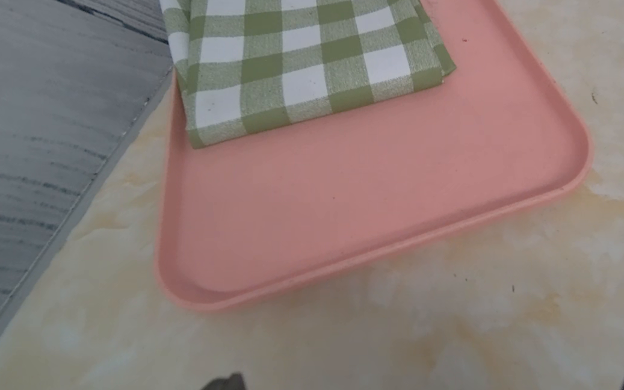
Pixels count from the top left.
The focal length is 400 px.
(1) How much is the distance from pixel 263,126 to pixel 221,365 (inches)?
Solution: 4.5 in
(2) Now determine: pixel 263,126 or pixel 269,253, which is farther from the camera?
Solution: pixel 263,126
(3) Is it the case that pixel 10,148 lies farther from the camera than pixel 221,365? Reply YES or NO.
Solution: YES
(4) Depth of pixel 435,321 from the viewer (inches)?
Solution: 6.6 in
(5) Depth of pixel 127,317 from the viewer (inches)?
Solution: 8.6 in
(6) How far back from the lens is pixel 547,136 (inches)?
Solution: 7.6 in
